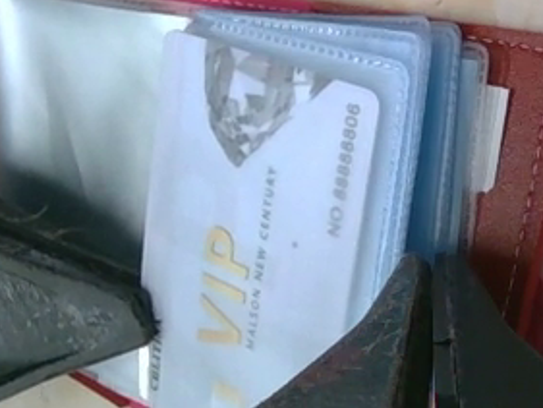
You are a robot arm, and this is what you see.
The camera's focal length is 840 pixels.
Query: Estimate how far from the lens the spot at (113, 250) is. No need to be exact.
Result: Around 21 cm.
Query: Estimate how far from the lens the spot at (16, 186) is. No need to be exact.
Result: Around 23 cm.
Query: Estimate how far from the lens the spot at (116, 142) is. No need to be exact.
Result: Around 20 cm.
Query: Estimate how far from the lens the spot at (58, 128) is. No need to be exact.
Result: Around 22 cm.
